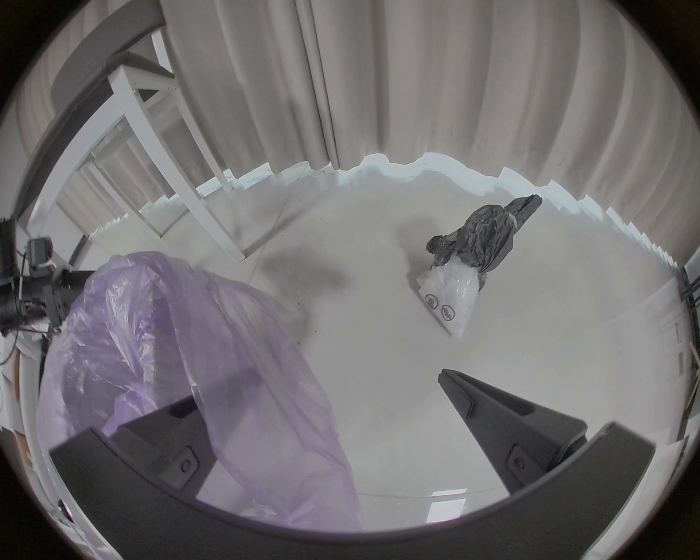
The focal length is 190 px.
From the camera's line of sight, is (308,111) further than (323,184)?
No

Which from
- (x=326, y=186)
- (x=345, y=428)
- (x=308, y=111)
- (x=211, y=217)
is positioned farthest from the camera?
(x=326, y=186)

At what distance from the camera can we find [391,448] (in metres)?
0.199

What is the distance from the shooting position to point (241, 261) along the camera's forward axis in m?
0.392

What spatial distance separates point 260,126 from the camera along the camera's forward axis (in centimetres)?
39.4

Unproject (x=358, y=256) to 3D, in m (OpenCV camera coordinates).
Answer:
(0.017, -0.047, 0.361)

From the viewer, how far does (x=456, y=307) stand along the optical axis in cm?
23.5

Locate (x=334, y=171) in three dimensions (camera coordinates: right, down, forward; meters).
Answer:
(-0.045, -0.335, 0.532)

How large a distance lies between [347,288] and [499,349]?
275 mm

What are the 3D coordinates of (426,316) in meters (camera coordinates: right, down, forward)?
(0.123, 0.057, 0.287)

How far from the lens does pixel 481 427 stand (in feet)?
0.180

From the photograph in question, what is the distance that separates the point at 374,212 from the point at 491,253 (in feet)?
0.922

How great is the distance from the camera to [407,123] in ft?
1.222

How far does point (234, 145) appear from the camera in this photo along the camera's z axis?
1.567 ft

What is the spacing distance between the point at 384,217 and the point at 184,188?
390 millimetres

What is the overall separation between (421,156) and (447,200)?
0.567 feet

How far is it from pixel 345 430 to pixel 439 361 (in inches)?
6.57

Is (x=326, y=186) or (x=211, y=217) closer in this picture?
(x=211, y=217)

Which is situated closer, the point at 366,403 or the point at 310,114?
the point at 366,403

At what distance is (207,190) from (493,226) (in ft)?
3.035

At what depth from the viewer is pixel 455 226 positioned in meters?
0.373

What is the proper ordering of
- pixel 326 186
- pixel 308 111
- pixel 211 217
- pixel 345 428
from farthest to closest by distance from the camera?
pixel 326 186 → pixel 308 111 → pixel 211 217 → pixel 345 428

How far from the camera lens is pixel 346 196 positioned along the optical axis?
18.16 inches
